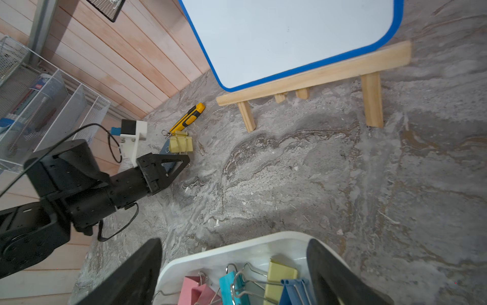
Question: Along the gripper frame's vertical axis, how far is the blue clip near <295, 287> from where the gripper points in m?
Answer: 0.090 m down

Question: Should the hand be moved left or right to match up with the whiteboard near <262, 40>?
Answer: Right

Question: 0.04 m forward along the gripper axis — would that still leave it short of the blue clip near <295, 287>? True or false?
Answer: False

Question: Would the gripper have to move left or right to meet the blue clip near <295, 287>?
Answer: Right

